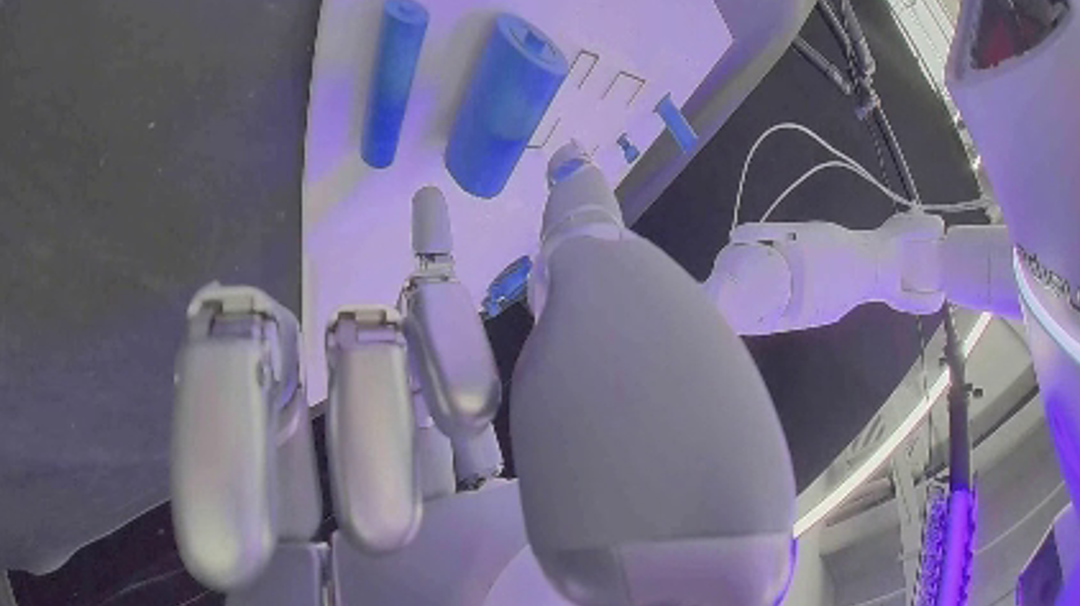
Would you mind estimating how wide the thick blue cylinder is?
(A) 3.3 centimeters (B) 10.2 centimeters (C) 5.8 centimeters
(A)
